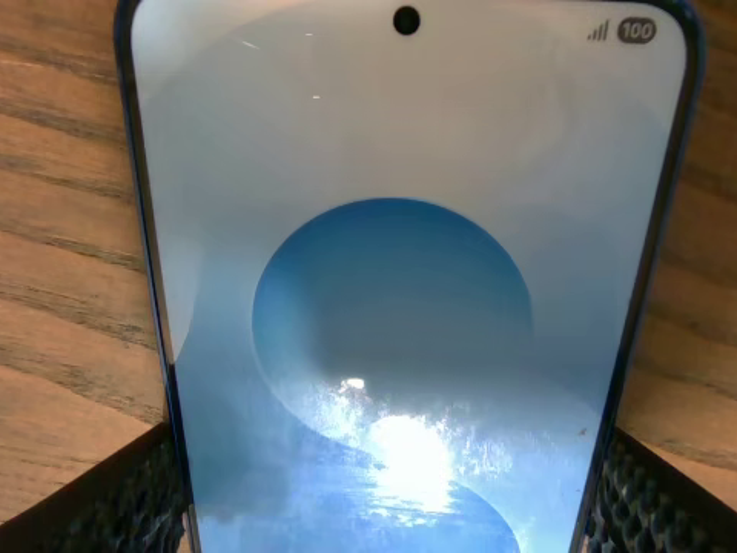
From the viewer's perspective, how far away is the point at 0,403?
0.098 m

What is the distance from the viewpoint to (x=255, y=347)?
8.1 centimetres

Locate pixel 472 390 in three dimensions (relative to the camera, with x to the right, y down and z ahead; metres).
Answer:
(0.017, 0.019, 0.082)

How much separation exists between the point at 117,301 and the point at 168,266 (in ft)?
0.060

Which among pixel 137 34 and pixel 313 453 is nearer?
pixel 137 34

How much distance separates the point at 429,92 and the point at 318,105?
0.049 ft

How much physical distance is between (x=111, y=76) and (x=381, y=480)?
0.078 metres

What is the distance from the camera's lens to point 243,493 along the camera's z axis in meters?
0.092

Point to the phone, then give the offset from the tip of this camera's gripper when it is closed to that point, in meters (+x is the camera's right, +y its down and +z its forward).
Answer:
(390, 495), offset (0.000, 0.006, -0.005)

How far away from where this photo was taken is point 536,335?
7.7cm

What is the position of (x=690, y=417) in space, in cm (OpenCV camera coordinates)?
(6.1, 2.7, 9.1)

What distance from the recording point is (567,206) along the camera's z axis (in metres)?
0.070

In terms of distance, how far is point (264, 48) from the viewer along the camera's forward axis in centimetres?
6.5

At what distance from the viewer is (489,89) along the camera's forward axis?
0.065 meters

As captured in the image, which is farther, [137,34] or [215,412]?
[215,412]

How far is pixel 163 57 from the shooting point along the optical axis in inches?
2.63

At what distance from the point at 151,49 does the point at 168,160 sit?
0.047ft
